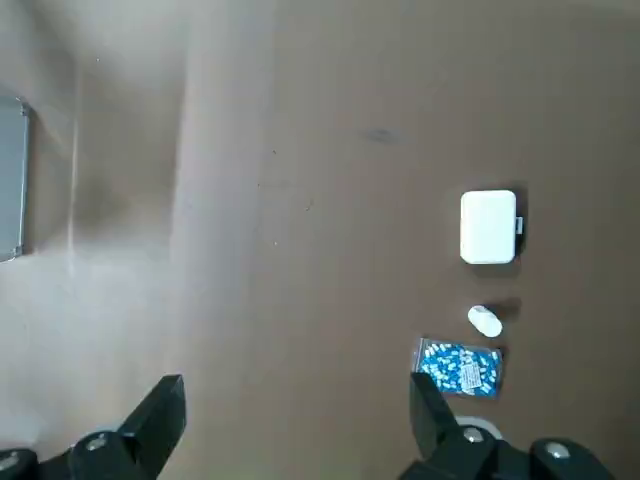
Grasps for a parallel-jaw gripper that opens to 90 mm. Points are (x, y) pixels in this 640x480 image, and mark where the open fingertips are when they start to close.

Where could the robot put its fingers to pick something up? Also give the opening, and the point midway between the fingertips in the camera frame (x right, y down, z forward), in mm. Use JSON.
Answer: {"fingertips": [[472, 331], [496, 307]], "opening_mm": 52, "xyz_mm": [249, 120, 590]}

